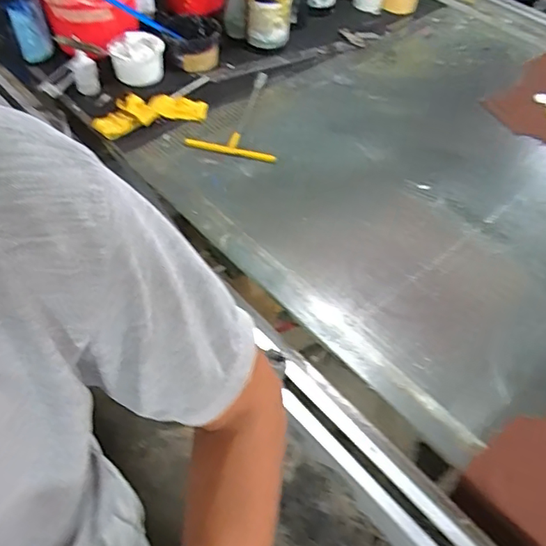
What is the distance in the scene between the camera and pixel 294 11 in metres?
1.264

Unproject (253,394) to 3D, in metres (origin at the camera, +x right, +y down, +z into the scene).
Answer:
(-0.015, 0.093, 0.412)

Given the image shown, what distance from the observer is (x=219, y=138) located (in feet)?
3.399

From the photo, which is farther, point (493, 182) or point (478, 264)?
point (493, 182)

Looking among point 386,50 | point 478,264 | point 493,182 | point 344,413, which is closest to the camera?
point 344,413

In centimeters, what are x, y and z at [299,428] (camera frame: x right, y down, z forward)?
(3.3, 19.9, 68.5)

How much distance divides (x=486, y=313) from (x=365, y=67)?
676mm

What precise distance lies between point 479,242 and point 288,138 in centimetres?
40.1

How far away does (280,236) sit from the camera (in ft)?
2.942

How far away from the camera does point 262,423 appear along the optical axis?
0.412m

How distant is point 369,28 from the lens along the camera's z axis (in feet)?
4.308

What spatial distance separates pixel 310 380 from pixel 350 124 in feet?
1.932

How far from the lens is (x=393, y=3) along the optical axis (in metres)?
1.353

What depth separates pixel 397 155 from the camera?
104.2 centimetres

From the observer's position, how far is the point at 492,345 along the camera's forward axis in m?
0.796

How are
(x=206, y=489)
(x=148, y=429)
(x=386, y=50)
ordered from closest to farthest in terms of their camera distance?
(x=206, y=489), (x=386, y=50), (x=148, y=429)

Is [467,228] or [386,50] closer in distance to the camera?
[467,228]

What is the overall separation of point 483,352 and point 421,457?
185 mm

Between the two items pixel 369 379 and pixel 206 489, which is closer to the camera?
pixel 206 489

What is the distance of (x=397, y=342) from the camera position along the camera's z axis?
78.7 cm

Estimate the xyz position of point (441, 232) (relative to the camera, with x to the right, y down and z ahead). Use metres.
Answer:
(0.291, -0.069, 0.926)

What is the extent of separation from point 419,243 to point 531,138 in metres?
0.431

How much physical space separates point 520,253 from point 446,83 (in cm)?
47.5
